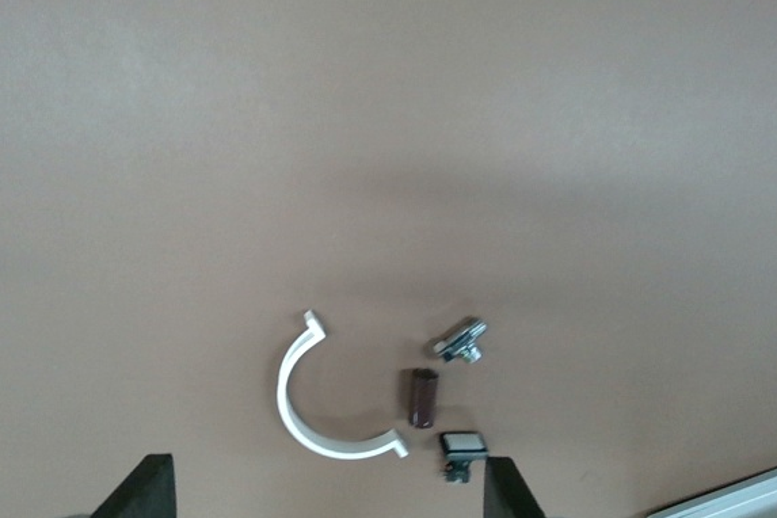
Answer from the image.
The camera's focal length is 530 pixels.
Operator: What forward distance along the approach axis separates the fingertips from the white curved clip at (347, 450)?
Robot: 41.6 centimetres
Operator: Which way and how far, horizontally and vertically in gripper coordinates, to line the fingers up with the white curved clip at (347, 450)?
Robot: left: 0.7 centimetres; down: 15.9 centimetres
